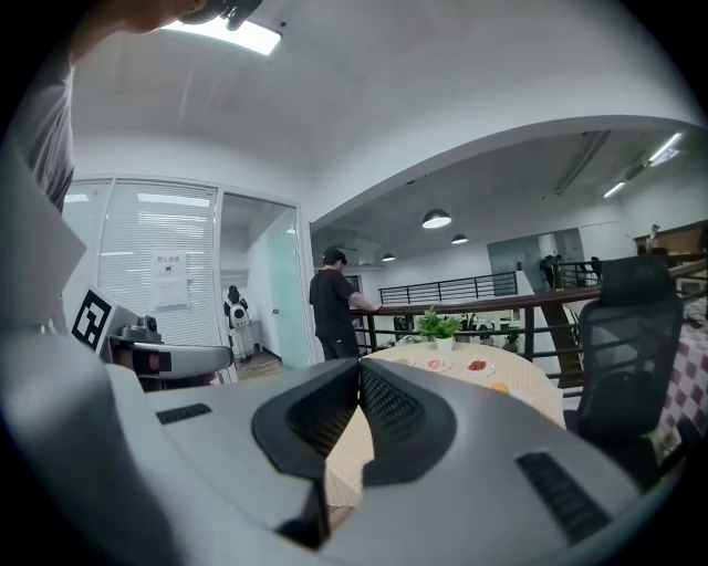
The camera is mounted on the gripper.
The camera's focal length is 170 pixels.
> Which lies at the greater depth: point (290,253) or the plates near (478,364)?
point (290,253)
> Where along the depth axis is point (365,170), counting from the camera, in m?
1.523 m
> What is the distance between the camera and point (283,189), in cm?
187.8 cm
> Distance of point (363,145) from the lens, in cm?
153.1 cm
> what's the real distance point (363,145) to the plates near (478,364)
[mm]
2136 mm
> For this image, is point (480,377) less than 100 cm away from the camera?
yep
